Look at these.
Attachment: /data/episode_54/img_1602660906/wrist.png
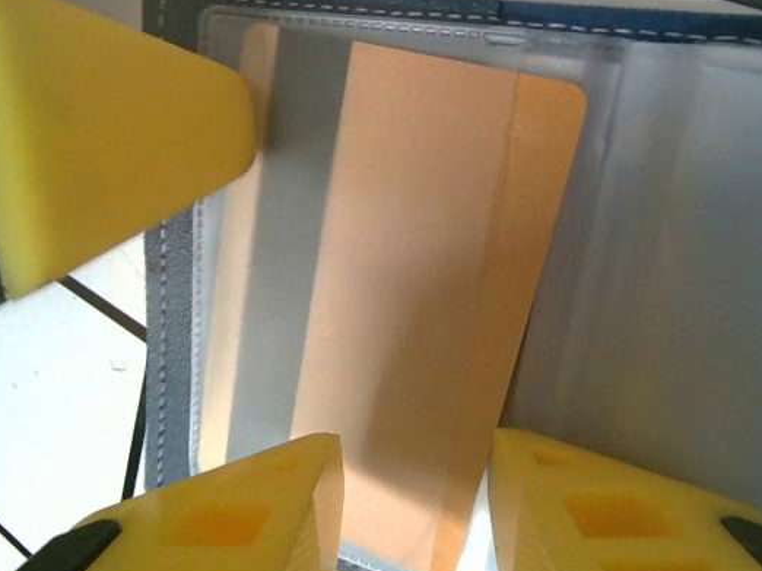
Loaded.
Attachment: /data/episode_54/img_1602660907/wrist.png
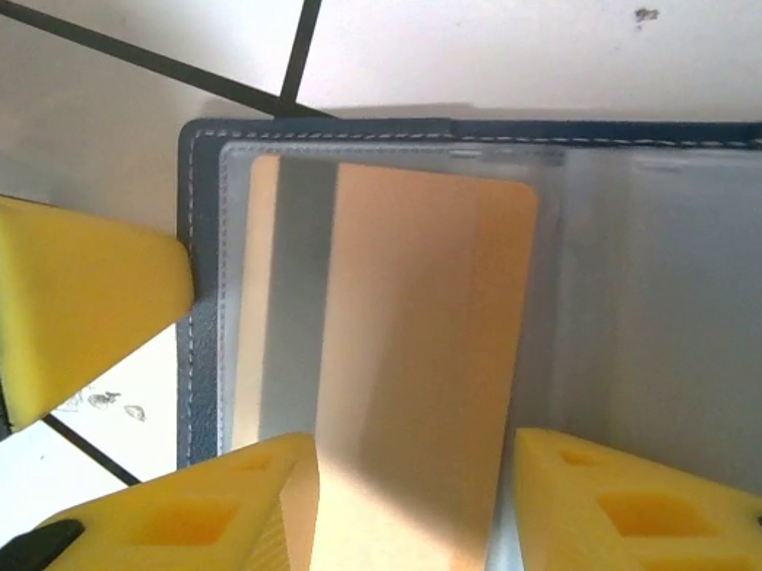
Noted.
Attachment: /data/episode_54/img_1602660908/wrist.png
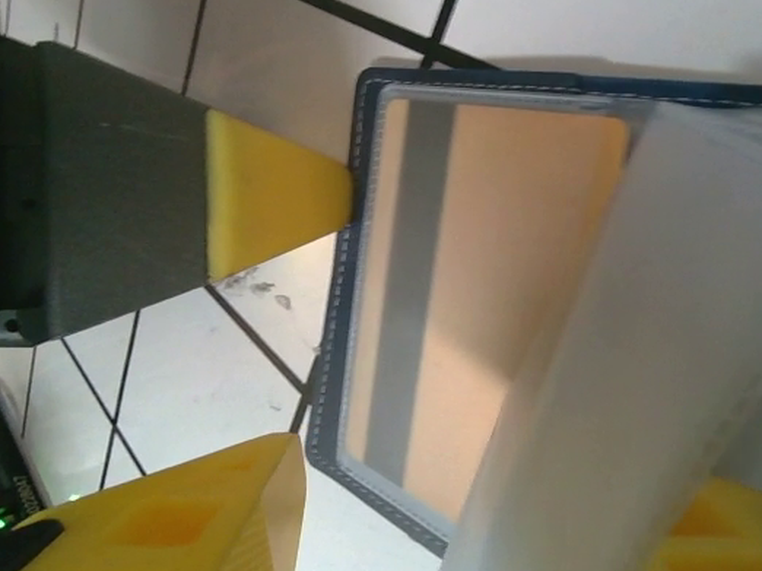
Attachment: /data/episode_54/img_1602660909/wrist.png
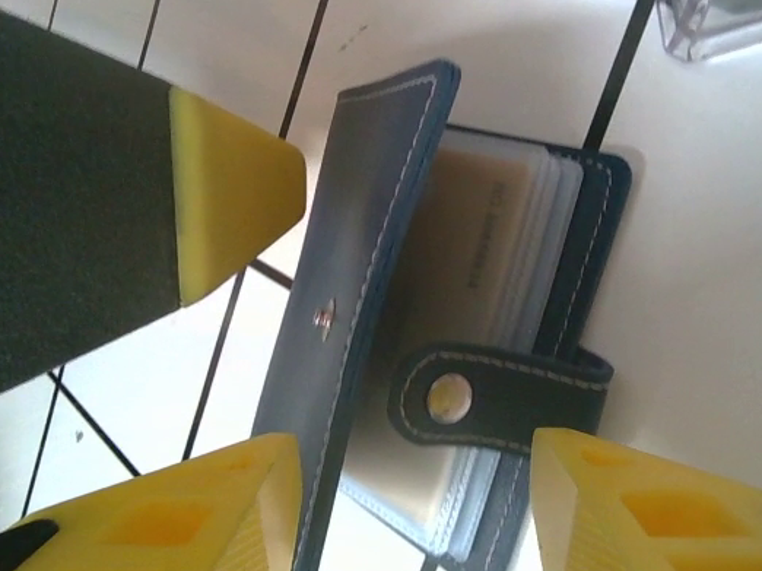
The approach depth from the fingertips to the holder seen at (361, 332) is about 1 cm.
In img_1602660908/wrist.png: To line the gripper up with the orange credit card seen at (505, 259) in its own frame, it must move 2 cm up.
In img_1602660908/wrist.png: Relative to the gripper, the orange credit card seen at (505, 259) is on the right.
